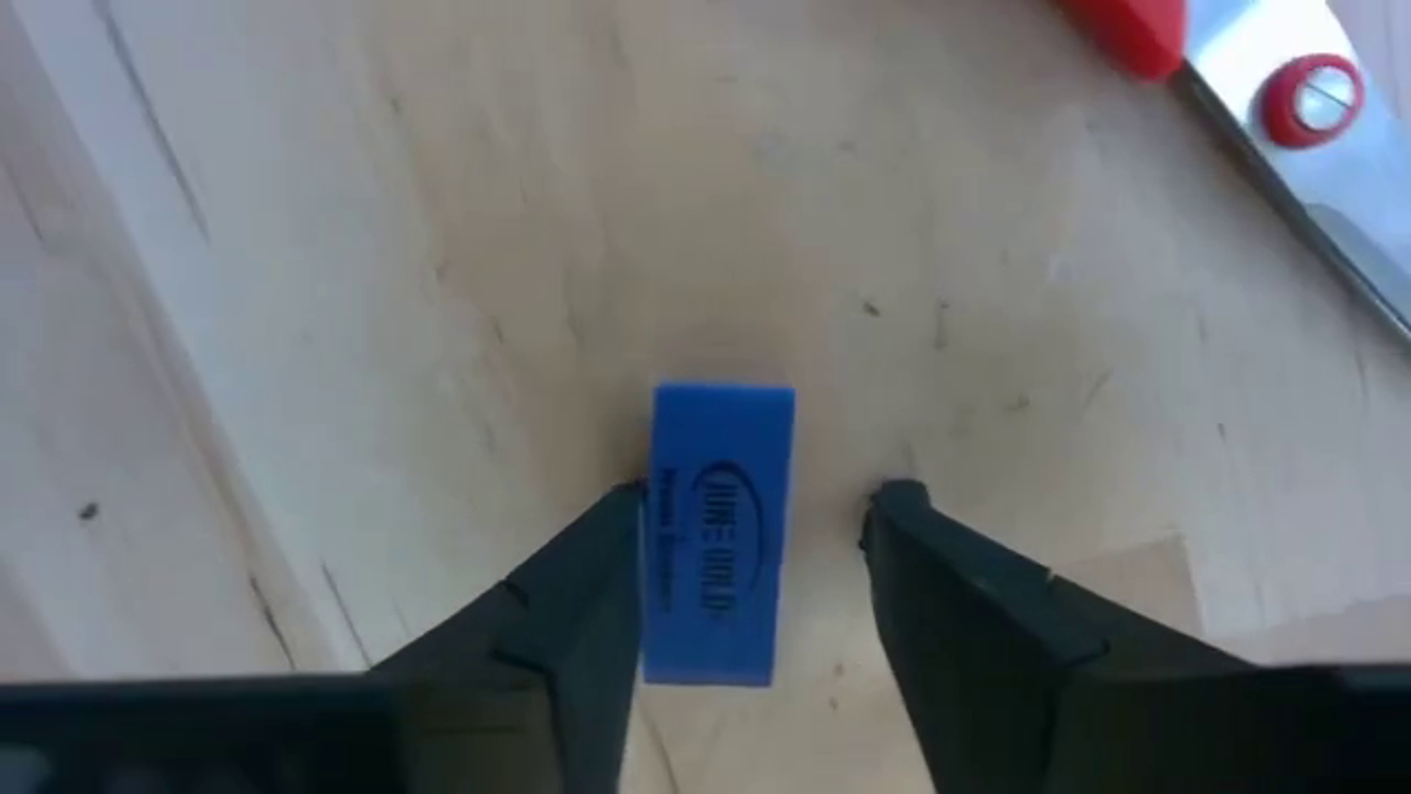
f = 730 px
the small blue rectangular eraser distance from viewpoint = 9.2 cm.
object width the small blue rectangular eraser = 1.7 cm.
